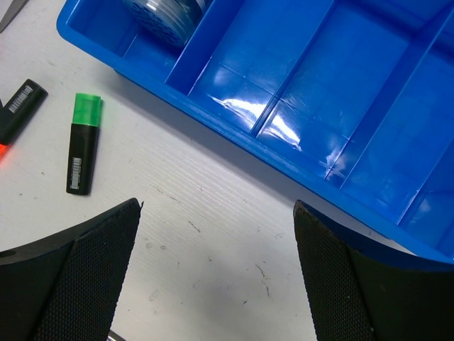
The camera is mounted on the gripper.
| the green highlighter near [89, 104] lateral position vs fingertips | left: 13.8cm |
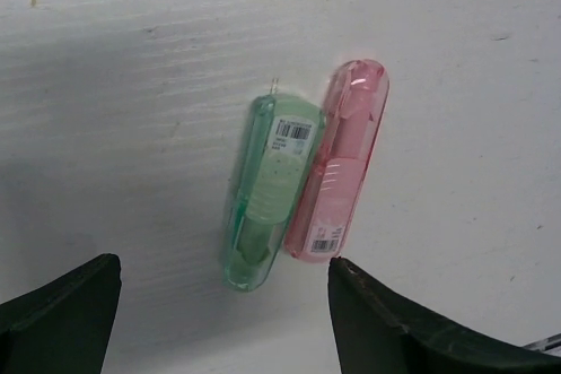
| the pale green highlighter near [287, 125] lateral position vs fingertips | right: 2.3cm |
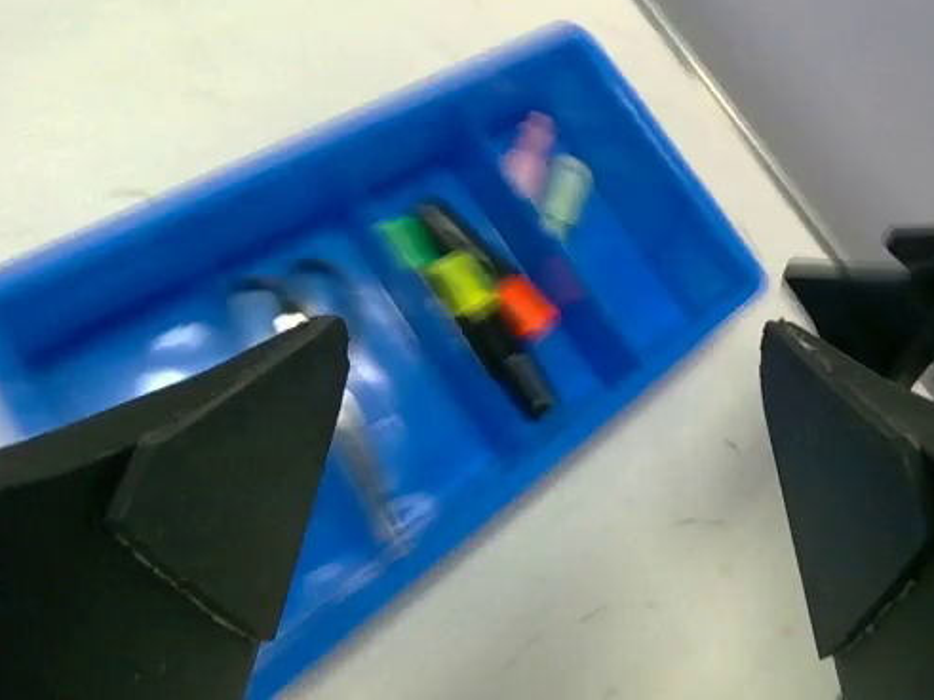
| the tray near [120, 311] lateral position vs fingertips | left: 21.9cm |
